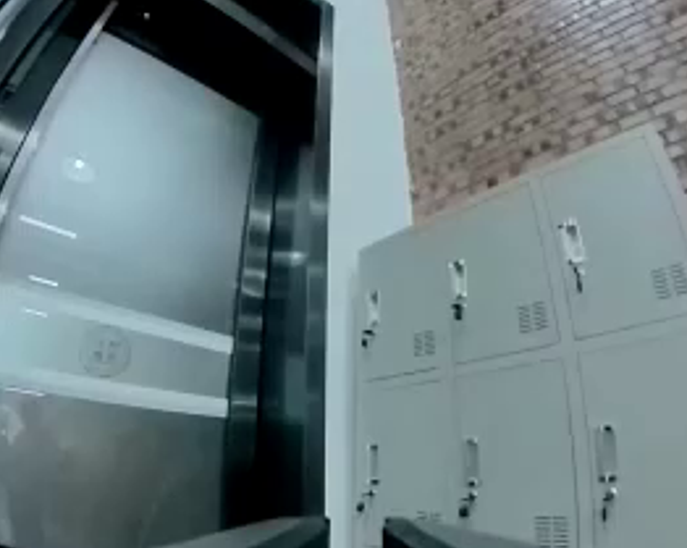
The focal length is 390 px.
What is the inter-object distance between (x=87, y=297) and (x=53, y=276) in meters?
0.099

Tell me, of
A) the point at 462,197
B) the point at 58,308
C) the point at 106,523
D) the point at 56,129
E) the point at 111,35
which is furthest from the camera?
the point at 462,197

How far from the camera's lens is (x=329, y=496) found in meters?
0.921

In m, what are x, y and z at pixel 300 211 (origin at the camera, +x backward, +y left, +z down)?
(-1.296, 0.141, -0.207)

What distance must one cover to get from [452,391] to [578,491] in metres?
0.355

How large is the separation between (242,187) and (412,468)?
3.493ft

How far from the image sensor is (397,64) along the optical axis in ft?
7.712

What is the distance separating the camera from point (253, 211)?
1.367 m

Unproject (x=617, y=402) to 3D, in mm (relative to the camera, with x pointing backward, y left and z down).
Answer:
(-621, -511, 229)

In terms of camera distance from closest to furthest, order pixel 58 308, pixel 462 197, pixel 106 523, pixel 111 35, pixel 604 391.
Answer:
pixel 604 391 → pixel 106 523 → pixel 58 308 → pixel 111 35 → pixel 462 197

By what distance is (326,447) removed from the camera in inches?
38.21

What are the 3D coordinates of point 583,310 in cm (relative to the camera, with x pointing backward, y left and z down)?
(-73.3, -49.1, 6.7)

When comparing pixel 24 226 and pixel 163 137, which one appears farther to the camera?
pixel 163 137

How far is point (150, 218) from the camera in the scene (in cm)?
109.9

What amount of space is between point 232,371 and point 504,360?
73.9cm

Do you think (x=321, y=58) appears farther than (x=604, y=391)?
Yes

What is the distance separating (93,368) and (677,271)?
128.0 centimetres

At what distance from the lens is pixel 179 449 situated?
0.911m

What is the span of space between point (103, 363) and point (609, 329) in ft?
3.703

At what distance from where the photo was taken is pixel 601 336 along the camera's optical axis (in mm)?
688

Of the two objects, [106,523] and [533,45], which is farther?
[533,45]

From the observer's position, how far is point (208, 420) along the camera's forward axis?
0.991 m

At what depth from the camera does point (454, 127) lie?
5.909 feet
